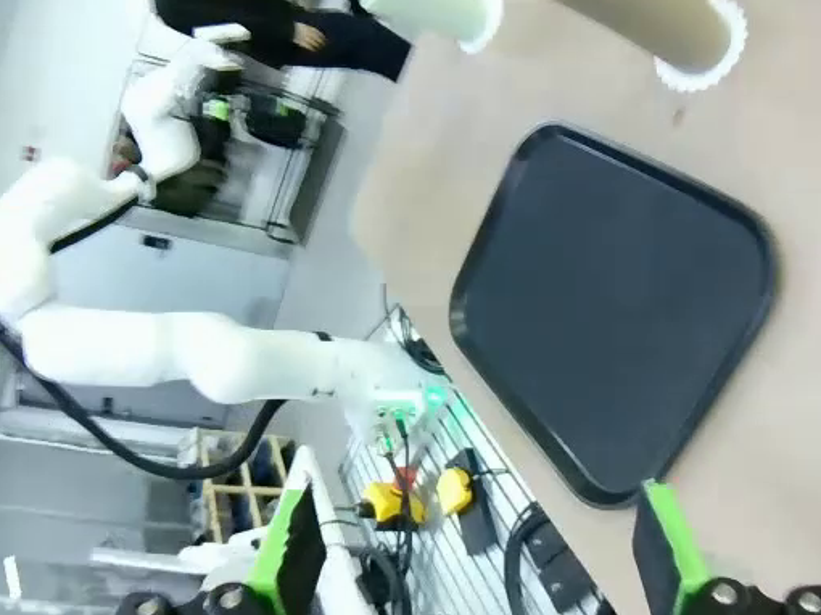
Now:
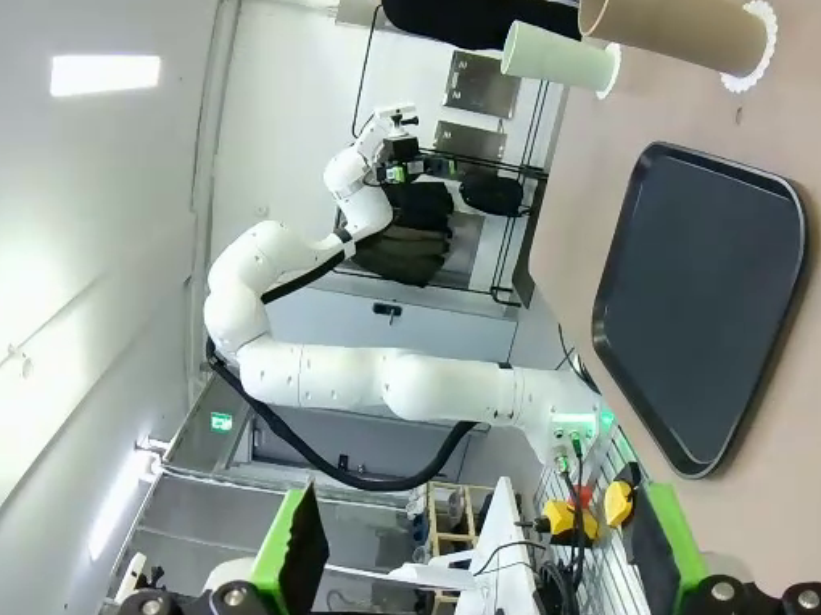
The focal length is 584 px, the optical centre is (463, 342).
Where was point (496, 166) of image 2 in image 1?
[280, 94]
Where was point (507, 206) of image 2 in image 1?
[290, 138]
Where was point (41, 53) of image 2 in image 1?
out of view
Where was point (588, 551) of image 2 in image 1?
[415, 536]
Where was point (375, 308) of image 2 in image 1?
[145, 240]
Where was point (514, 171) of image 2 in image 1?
[298, 101]
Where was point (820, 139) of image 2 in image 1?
[793, 173]
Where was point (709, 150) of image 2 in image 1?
[629, 144]
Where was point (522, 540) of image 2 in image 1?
[333, 518]
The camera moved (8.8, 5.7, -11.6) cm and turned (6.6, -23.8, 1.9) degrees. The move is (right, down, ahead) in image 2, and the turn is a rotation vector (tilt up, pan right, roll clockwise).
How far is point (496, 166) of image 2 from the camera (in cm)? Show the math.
Same point in image 1: (280, 94)
Lens distortion: too large to triangulate
Estimated depth ≈ 419.8 cm
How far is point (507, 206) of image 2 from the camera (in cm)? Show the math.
Same point in image 1: (290, 138)
Lens distortion: too large to triangulate
Estimated depth ≈ 411.7 cm
